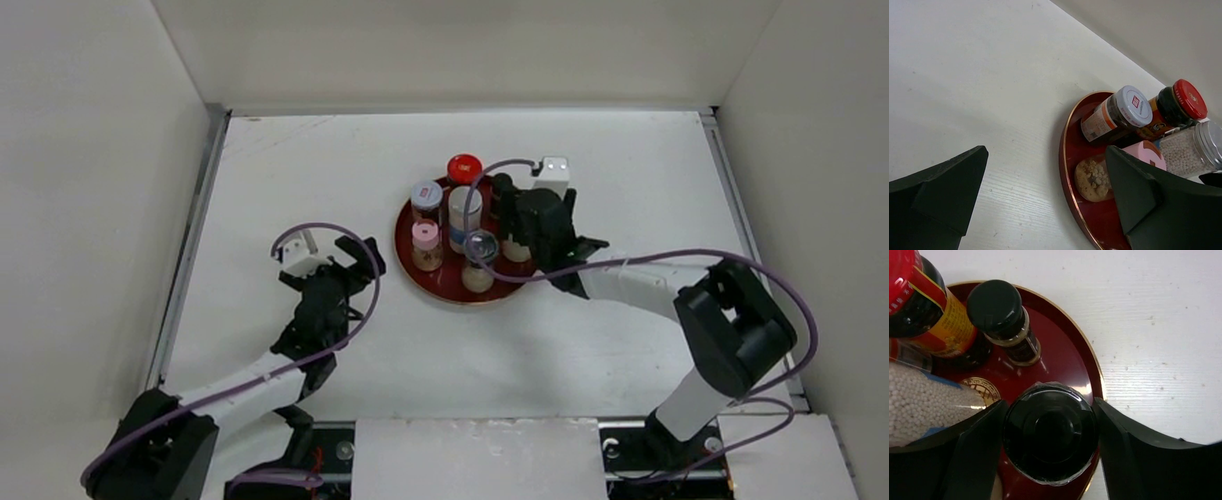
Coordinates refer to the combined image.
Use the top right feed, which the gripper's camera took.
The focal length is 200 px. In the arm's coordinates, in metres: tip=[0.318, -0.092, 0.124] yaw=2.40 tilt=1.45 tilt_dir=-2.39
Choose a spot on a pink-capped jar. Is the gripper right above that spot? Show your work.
Pink-capped jar: at (1094, 180)
Where the gripper would land: (994, 185)
Gap right in the picture ~ 0.123 m
Gap up in the picture ~ 0.018 m
Picture right, in the arm's axes = (cos(yaw), sin(yaw)) = (cos(2.40), sin(2.40)) = (-0.737, 0.675)
Picture up, in the arm's axes = (-sin(yaw), cos(yaw)) = (-0.675, -0.737)
Move = gap right * picture right + gap up * picture up = 0.123 * (-0.737, 0.675) + 0.018 * (-0.675, -0.737) = (-0.103, 0.070) m
Goal = tip + move = (0.318, -0.092) + (-0.103, 0.070) = (0.215, -0.022) m
Length of the move = sqrt((-0.103)**2 + 0.070**2) = 0.125 m
Lined up (within 0.02 m)? 0.125 >= 0.02, so no
